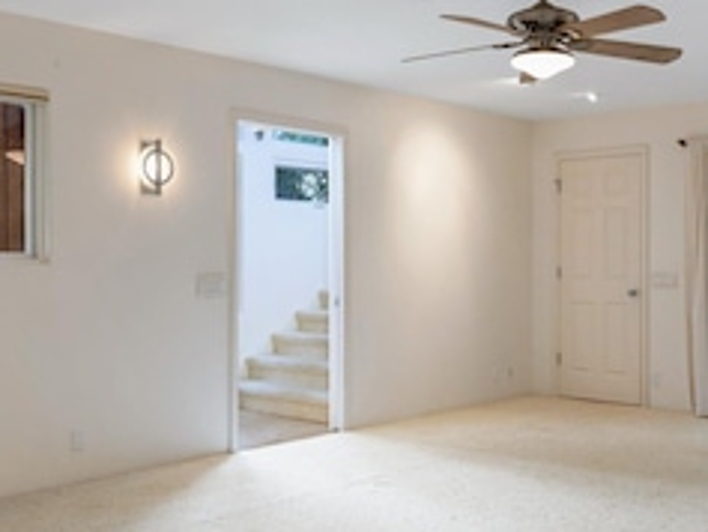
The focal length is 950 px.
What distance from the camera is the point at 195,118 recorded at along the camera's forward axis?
606 cm

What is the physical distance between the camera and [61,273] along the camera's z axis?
537 centimetres

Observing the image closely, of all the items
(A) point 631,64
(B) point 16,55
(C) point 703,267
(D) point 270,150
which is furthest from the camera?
(D) point 270,150

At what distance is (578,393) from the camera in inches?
330

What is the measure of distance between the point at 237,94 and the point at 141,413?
2150mm

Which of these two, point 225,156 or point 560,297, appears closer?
point 225,156

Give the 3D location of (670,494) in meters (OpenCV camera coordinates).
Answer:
(1.69, 1.22, 4.89)

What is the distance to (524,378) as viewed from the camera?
8689 mm

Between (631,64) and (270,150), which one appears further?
(270,150)

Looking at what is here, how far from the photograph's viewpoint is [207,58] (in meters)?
6.12

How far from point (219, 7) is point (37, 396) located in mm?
2299

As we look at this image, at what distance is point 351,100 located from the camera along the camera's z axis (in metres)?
7.05

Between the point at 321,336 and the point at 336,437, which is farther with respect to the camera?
the point at 321,336

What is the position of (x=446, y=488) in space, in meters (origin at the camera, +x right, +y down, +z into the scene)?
(0.51, 1.23, 5.09)

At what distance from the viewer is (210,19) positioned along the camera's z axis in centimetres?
530

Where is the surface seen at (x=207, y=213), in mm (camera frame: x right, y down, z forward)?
(-913, -313, 6070)

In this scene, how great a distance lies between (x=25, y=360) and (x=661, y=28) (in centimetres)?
398

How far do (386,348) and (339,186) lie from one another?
130cm

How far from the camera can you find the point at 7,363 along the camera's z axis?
5120 millimetres

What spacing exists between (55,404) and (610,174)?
5.09 metres

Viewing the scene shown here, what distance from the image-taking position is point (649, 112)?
792cm

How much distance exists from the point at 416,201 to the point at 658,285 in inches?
85.1

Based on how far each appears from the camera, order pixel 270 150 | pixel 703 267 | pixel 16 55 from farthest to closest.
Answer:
pixel 270 150 → pixel 703 267 → pixel 16 55
